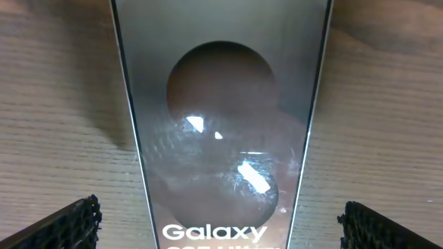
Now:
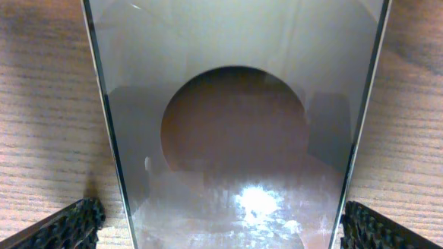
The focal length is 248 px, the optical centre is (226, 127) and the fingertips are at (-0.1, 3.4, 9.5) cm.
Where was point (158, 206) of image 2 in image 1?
[164, 152]
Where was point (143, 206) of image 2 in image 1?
[153, 152]
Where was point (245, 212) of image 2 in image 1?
[231, 158]
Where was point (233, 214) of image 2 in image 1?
[222, 159]
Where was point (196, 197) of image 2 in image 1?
[193, 145]
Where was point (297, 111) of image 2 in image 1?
[269, 76]
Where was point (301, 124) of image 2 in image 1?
[272, 87]
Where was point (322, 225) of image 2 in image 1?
[290, 167]
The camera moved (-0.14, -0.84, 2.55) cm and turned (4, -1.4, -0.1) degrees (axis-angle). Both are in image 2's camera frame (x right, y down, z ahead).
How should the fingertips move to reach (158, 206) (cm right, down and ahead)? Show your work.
Match in image 1: (164, 152)
Lens distortion: small
Without the rotation = (164, 152) rotated by (-4, 1.4, 0.1) degrees = (170, 169)
Parallax in y = 169 - 206 = -37 px
Pixels from centre = 169 - 127 = 42 px
Depth = (focal length × move down - pixels from centre × move ahead) / parallax = (248 × (-0.84) - 42 × 2.55) / (-37) = (-208.32 - 107.1) / (-37) = -315.42 / (-37) = 8.5 cm
Right of the camera = (x - centre x) × depth / focal length = (158 - 226) × 8.5 / 248 = -2.3 cm
Down from the camera = (y - centre y) × depth / focal length = (206 - 127) × 8.5 / 248 = 2.7 cm
Offset = (right, down, depth) - fingertips = (-2.3, 2.7, 8.5) - (-0.1, 3.4, 9.5) = (-2.2, -0.7, -1.0) cm
Between the fingers? maybe
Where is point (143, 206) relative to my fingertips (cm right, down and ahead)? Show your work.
Match in image 1: (153, 152)
Lens distortion: small
Without the rotation = (153, 152) rotated by (-4, 1.4, 0.1) degrees = (159, 169)
Parallax in y = 169 - 206 = -37 px
Pixels from centre = 169 - 127 = 42 px
Depth = (focal length × move down - pixels from centre × move ahead) / parallax = (248 × (-0.84) - 42 × 2.55) / (-37) = (-208.32 - 107.1) / (-37) = -315.42 / (-37) = 8.5 cm
Right of the camera = (x - centre x) × depth / focal length = (143 - 226) × 8.5 / 248 = -2.8 cm
Down from the camera = (y - centre y) × depth / focal length = (206 - 127) × 8.5 / 248 = 2.7 cm
Offset = (right, down, depth) - fingertips = (-2.8, 2.7, 8.5) - (-0.1, 3.4, 9.5) = (-2.7, -0.7, -1.0) cm
Between the fingers? maybe
